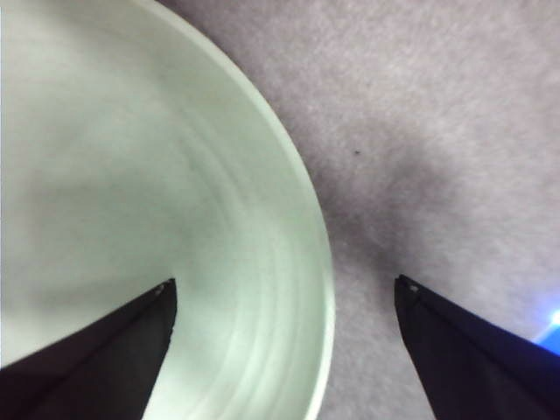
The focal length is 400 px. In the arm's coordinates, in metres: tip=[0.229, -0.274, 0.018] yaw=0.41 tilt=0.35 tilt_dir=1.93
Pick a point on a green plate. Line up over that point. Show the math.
Green plate: at (152, 170)
Where the gripper would land: (286, 290)
Error right in the picture ≈ -0.045 m
Error up in the picture ≈ 0.041 m
Picture right, in the arm's axes = (cos(yaw), sin(yaw)) = (cos(0.41), sin(0.41)) = (0.917, 0.399)
Picture up, in the arm's axes = (-sin(yaw), cos(yaw)) = (-0.399, 0.917)
Move = error right * picture right + error up * picture up = -0.045 * (0.917, 0.399) + 0.041 * (-0.399, 0.917) = (-0.058, 0.020) m
New position = tip + move = (0.229, -0.274) + (-0.058, 0.020) = (0.171, -0.254) m
Length of the move = sqrt((-0.058)^2 + 0.020^2) = 0.061 m
Lined up before the move (within 0.02 m)? 0.061 >= 0.02, so no
